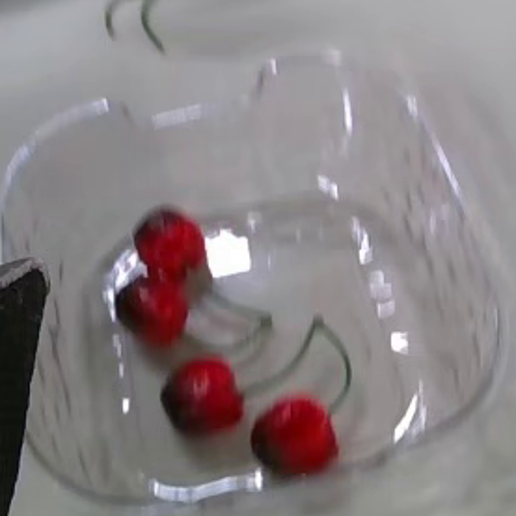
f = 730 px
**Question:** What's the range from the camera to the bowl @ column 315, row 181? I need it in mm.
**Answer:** 337 mm.

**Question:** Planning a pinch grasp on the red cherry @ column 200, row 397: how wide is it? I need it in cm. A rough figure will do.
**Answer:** 3 cm.

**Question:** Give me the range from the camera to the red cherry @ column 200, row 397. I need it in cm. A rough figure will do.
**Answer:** 27 cm.

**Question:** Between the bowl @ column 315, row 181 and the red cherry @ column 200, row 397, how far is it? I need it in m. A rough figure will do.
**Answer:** 0.12 m.

